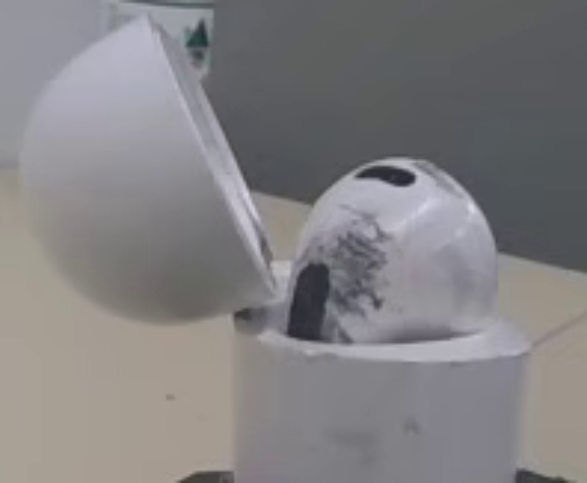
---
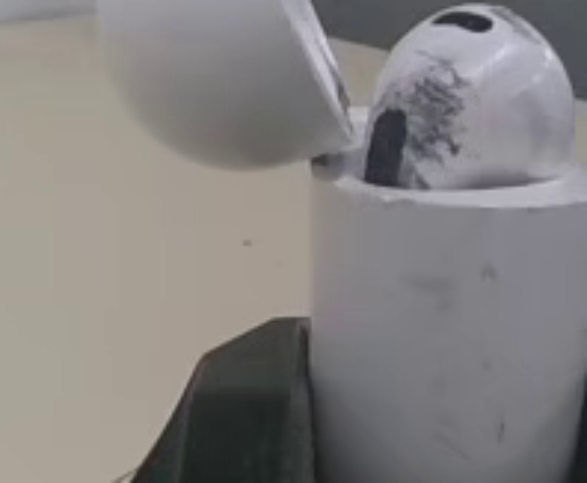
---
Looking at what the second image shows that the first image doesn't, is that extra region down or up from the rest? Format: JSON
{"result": "down"}
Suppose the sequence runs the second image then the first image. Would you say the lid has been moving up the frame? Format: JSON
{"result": "no"}
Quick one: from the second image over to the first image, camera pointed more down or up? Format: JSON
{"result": "up"}
